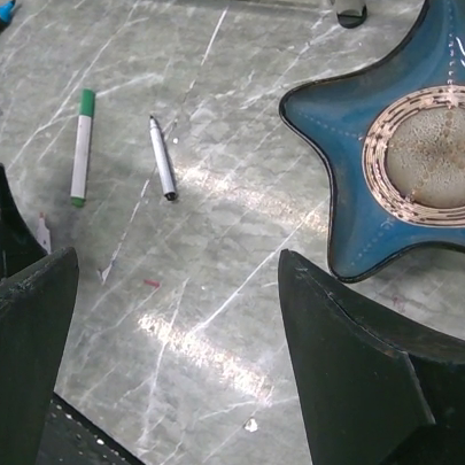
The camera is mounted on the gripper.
If the green cap at pixel (86, 98) were pushed sideways toward the image's middle, would it go right or left?
Answer: right
With a left-right mirroring error, which side of the gripper would the green cap at pixel (86, 98) show up on in the camera image, right or left?
Answer: right
